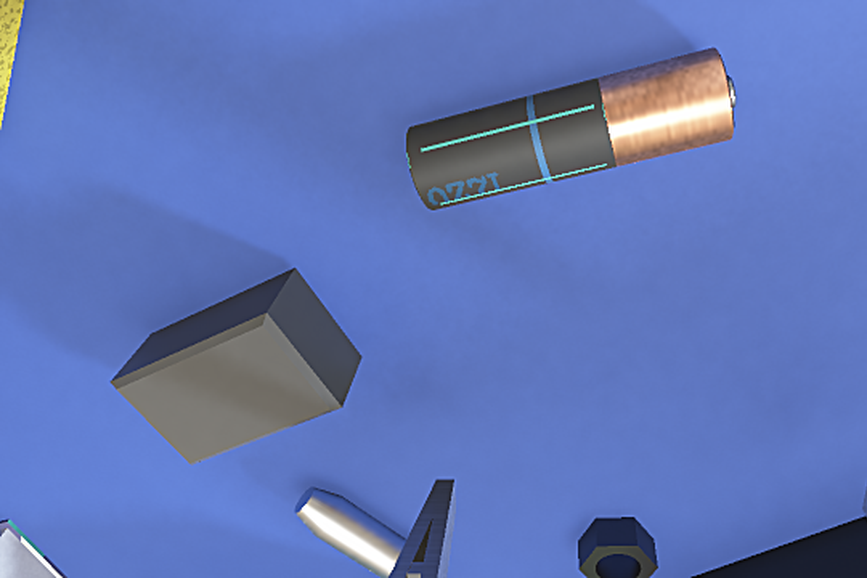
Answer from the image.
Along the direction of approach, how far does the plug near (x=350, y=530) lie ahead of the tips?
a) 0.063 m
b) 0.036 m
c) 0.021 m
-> c) 0.021 m
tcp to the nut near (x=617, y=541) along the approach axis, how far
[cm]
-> 2.0 cm.
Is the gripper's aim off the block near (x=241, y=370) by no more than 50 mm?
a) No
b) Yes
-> a) No
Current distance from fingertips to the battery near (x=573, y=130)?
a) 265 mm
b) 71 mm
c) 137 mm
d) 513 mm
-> b) 71 mm
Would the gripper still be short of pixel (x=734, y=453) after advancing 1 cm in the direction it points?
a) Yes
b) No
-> a) Yes
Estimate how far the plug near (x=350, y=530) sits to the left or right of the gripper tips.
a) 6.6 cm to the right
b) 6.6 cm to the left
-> b) 6.6 cm to the left
